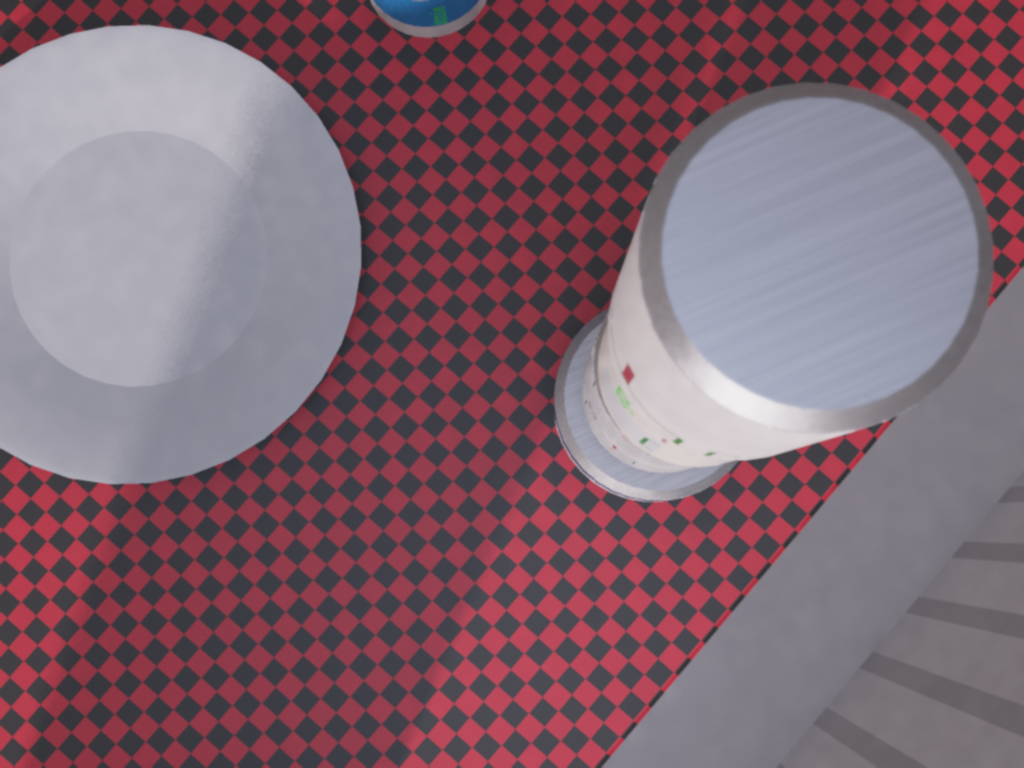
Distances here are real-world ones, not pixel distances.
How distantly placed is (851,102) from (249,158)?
1.447 feet

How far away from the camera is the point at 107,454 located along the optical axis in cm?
67.7

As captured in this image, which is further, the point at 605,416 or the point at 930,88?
the point at 930,88

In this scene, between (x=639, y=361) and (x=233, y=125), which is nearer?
(x=639, y=361)

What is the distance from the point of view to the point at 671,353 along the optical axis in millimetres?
295

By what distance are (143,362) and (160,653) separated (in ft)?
0.412

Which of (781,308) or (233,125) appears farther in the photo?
(233,125)

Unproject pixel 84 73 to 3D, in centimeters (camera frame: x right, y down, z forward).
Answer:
(-18.6, -13.5, 69.3)

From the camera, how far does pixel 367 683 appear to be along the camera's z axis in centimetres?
68.3

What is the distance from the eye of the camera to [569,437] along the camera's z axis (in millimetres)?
658

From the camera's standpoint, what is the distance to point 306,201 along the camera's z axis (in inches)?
27.13

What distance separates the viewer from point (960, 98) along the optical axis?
703mm

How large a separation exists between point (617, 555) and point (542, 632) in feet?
0.151

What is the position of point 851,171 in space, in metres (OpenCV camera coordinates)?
(0.062, -0.039, 0.294)

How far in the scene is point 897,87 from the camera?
0.704 metres

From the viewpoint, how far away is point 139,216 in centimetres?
69.8

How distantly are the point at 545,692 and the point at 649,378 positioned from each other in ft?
1.198
